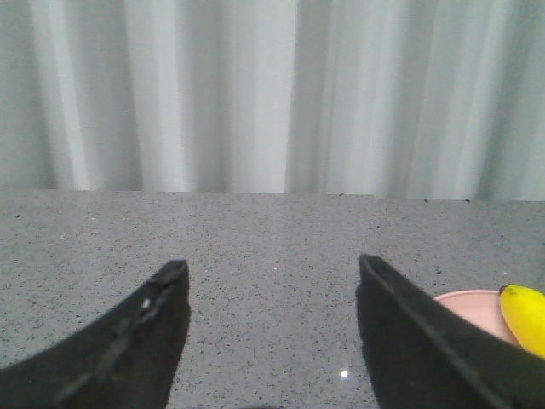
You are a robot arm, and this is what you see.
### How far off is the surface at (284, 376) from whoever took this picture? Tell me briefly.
Measured from the camera, the surface at (284, 376) is 33.1 centimetres away.

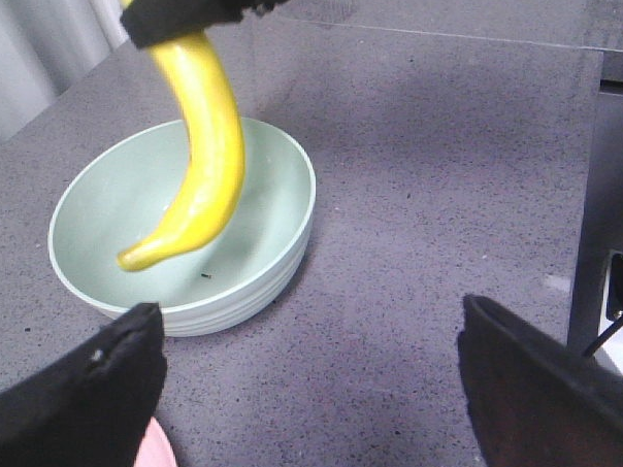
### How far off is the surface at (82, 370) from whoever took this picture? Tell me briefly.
Measured from the camera, the surface at (82, 370) is 8.0 centimetres away.

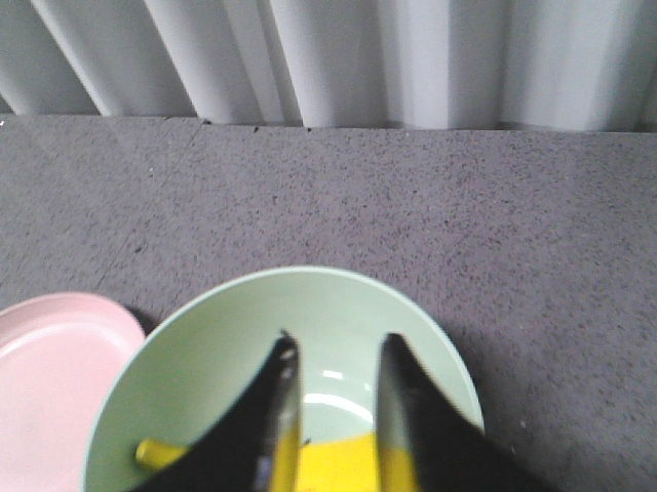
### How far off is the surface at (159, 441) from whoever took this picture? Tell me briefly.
Measured from the camera, the surface at (159, 441) is 28.6 centimetres away.

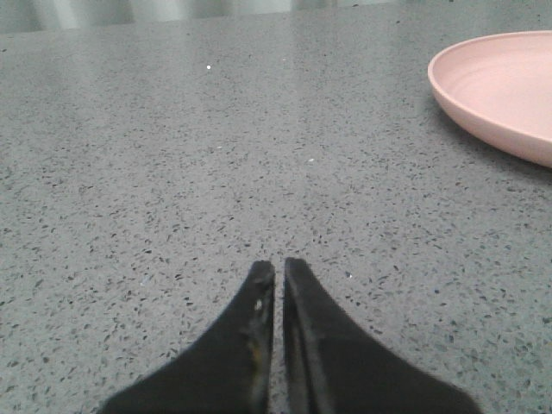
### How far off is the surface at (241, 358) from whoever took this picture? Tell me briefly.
Measured from the camera, the surface at (241, 358) is 6.6 centimetres away.

